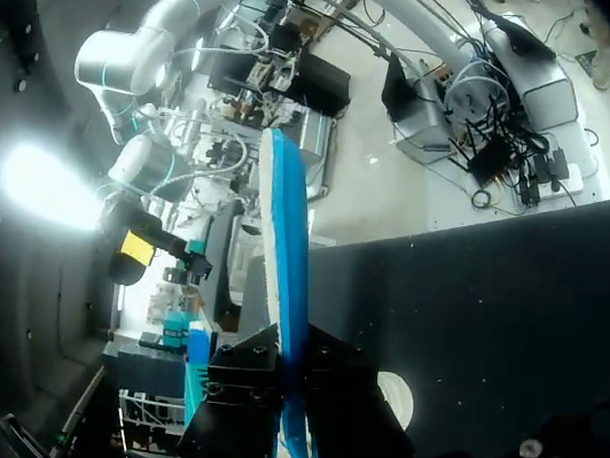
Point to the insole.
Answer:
[287, 242]

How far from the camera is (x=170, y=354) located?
1.464 meters

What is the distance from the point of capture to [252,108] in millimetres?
2080

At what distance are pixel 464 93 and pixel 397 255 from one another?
755 mm

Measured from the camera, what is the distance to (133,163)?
34.8 centimetres

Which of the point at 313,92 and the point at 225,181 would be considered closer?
the point at 313,92

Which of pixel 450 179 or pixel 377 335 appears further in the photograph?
pixel 450 179

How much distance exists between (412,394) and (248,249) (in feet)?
4.105

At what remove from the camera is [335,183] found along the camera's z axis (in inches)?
69.48

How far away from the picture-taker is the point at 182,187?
450 mm

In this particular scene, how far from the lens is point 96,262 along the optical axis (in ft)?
9.499

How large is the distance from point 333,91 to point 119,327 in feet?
16.602

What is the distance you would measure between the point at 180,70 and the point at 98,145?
2.258 m

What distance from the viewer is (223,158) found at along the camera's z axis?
3.333 meters

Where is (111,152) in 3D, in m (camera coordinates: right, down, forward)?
(-2.515, -1.051, 2.315)

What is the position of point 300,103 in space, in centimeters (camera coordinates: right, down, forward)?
(-2.0, -107.7, 189.2)

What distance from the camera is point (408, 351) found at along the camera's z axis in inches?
8.03

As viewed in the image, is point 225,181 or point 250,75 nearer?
point 250,75
